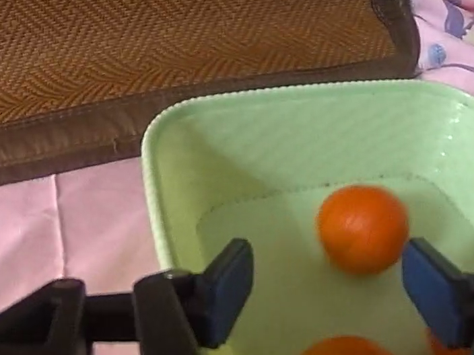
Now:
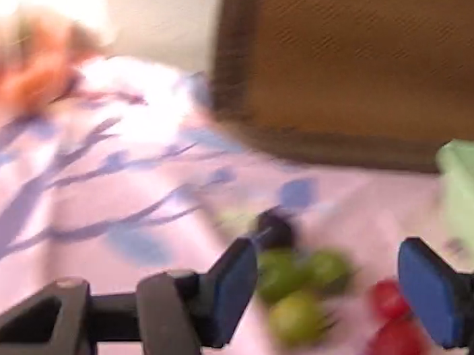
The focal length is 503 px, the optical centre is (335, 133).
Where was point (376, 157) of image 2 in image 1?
[100, 139]
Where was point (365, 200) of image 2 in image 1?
[43, 247]
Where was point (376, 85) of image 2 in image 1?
[104, 10]
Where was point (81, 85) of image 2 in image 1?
out of view
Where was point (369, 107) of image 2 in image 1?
[102, 47]
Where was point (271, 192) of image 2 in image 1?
out of view
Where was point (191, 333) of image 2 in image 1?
on the gripper
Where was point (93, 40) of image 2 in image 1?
out of view
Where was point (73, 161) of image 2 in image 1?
out of view
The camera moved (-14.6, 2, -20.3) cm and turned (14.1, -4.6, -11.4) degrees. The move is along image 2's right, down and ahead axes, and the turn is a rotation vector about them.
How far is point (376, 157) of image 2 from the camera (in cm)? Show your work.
Match in image 1: (100, 139)
Lens distortion: too large to triangulate
Depth by eye ≈ 45.3 cm
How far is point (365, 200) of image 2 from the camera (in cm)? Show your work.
Match in image 1: (43, 247)
Lens distortion: too large to triangulate
Depth by eye ≈ 38.5 cm
